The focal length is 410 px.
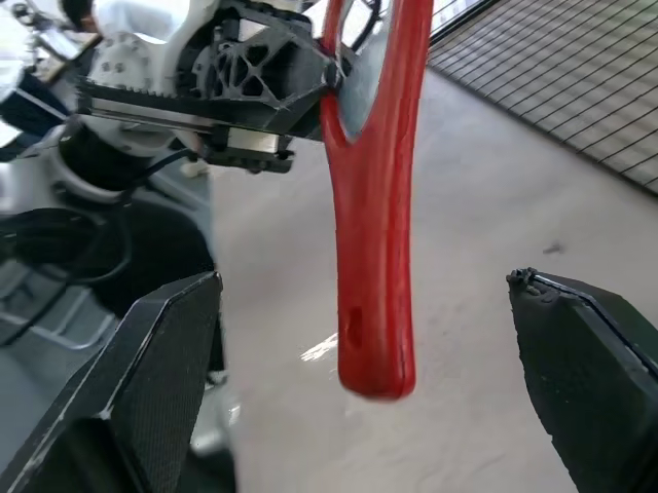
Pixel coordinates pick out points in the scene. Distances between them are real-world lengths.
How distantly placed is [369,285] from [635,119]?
0.680 ft

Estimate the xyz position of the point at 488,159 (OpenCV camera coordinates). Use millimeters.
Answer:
(97, -51, 237)

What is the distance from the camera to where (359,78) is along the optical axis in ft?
0.280

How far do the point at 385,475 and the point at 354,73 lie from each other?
152mm

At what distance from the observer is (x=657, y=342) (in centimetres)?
6.3

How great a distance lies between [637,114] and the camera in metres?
0.202

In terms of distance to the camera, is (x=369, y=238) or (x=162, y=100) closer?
(x=369, y=238)

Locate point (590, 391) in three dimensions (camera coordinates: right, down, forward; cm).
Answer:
(4.5, 2.5, 6.8)

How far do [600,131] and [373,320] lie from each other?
0.669 feet

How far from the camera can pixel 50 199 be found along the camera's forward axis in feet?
0.885

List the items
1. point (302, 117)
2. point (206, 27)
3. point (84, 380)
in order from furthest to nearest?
point (206, 27) > point (302, 117) > point (84, 380)

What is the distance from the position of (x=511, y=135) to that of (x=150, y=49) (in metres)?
0.199

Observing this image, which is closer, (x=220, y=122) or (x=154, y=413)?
(x=154, y=413)

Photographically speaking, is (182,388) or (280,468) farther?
(280,468)

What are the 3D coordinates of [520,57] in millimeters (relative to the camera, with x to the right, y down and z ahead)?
(134, -129, 273)

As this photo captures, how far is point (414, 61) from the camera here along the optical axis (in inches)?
2.86

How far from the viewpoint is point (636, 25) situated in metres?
0.236

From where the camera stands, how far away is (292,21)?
14.7 centimetres

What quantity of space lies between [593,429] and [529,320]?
0.082 ft

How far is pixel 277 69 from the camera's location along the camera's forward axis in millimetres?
113

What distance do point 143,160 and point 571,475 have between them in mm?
279

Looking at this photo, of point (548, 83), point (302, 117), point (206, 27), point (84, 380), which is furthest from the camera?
point (548, 83)

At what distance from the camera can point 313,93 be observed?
0.100 meters
